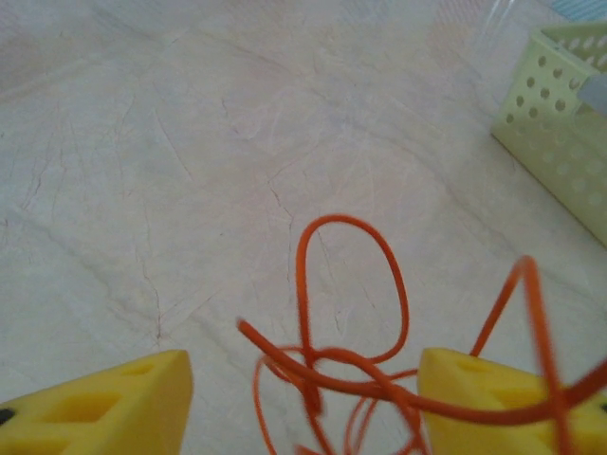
Next: the spot at pixel x=491, y=163 or the spot at pixel x=463, y=231, which is closer to the camera?
Answer: The spot at pixel x=463, y=231.
distance from the spot at pixel x=99, y=65 to the spot at pixel x=463, y=231, in cm?
Answer: 32.6cm.
Find the distance between the spot at pixel x=464, y=126 and the camera. Give it in cm.
Answer: 31.7cm.
Which is closer to the camera if you compare the spot at pixel x=99, y=65 and the spot at pixel x=454, y=282?
Answer: The spot at pixel x=454, y=282.
Depth reading at the spot at pixel x=412, y=108, in cm?
Answer: 32.7cm.
